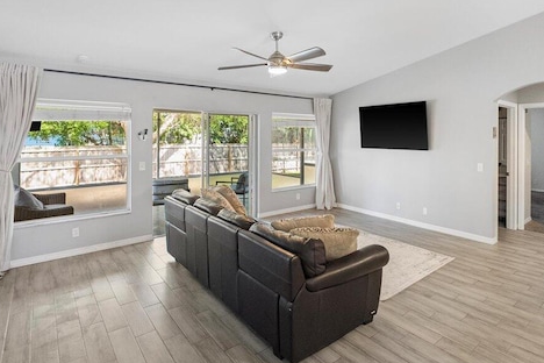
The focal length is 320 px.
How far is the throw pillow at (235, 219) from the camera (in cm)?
297.9
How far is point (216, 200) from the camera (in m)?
3.938
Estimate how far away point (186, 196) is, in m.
4.043
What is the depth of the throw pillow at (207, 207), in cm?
348.8
